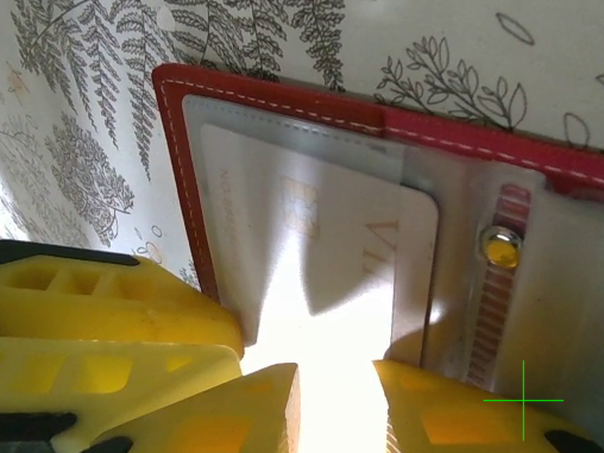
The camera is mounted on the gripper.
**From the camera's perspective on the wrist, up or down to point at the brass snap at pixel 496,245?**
up

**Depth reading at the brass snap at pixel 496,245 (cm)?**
6.6

